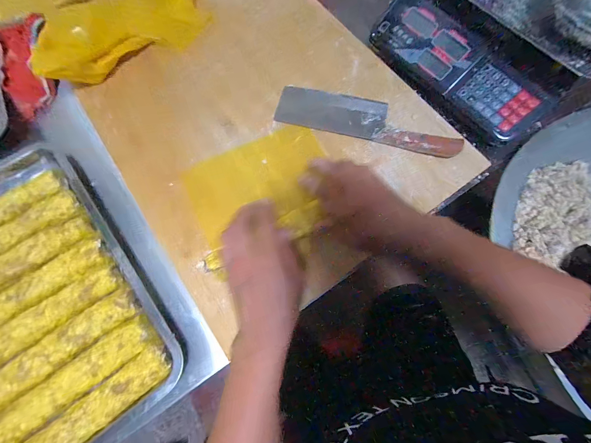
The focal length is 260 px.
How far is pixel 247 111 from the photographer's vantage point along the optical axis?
443mm

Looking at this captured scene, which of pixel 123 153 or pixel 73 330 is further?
pixel 123 153

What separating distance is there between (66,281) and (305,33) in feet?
1.837

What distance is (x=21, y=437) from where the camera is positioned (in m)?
0.290

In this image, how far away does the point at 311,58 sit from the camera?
48.2cm

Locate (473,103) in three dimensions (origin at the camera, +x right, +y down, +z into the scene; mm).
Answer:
(298, -198, 440)

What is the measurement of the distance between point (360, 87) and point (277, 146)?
0.622 feet

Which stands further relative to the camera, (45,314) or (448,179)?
(448,179)

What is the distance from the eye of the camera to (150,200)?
38.6 centimetres

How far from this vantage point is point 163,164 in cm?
40.5

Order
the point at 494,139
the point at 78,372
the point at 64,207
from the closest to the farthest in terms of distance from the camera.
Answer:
the point at 78,372 < the point at 64,207 < the point at 494,139

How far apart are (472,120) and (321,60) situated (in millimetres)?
284

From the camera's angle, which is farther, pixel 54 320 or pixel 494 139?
pixel 494 139

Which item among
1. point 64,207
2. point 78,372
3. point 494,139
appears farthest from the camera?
point 494,139

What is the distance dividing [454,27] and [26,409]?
78.5 centimetres

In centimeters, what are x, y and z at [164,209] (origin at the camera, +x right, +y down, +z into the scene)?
(-19.1, -1.7, 38.4)

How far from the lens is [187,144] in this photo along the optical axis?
0.420 meters

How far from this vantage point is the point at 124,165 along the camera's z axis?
15.73 inches

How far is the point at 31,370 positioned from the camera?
307mm

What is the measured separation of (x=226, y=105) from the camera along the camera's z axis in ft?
1.475

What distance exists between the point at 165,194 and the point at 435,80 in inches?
19.42

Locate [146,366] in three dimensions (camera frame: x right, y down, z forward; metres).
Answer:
(-0.177, 0.172, 0.312)

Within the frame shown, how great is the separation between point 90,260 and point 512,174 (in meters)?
0.655
